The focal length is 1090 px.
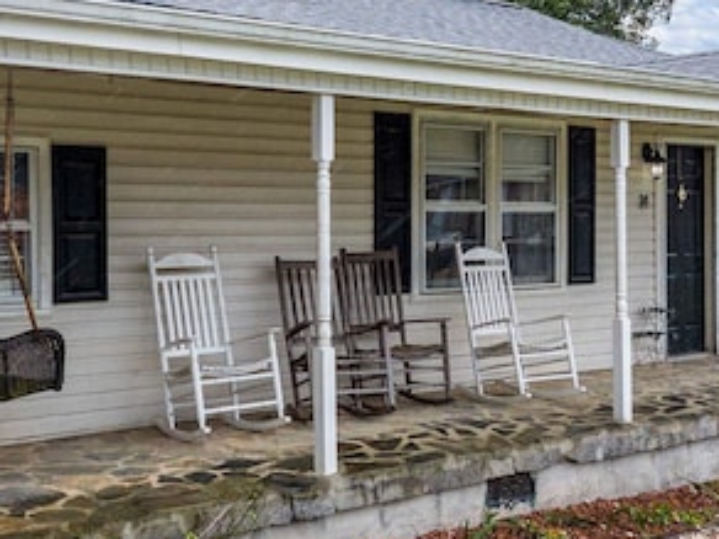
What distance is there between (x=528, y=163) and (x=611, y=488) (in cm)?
270

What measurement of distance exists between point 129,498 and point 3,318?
5.25 ft

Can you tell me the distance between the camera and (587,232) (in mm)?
8230

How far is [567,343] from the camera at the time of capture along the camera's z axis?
7274 mm

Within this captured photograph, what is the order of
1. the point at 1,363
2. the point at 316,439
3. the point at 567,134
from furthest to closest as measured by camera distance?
the point at 567,134
the point at 316,439
the point at 1,363

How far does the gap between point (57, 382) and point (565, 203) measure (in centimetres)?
468

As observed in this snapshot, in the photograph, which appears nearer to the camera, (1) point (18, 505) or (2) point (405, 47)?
(1) point (18, 505)

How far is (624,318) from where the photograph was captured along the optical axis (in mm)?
6344

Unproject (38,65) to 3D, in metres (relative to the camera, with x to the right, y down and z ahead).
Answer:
(-1.27, -0.80, 4.27)

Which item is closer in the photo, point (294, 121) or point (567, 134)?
point (294, 121)

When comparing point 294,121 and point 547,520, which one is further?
point 294,121

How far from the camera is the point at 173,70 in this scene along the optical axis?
4.70 metres

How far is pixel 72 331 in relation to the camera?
5.88m

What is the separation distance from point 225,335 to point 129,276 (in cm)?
64

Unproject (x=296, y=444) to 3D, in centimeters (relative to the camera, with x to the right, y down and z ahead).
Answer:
(-34, 93, 575)

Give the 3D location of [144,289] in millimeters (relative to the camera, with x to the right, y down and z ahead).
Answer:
(-1222, 113, 6125)

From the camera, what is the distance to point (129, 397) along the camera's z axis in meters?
6.11

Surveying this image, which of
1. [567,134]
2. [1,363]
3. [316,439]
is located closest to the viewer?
[1,363]

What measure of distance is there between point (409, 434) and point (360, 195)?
1.78 metres

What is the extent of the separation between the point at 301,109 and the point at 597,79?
1796mm

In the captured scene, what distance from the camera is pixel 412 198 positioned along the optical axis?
7246mm

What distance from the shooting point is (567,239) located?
8100 millimetres

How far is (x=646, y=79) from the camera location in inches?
253
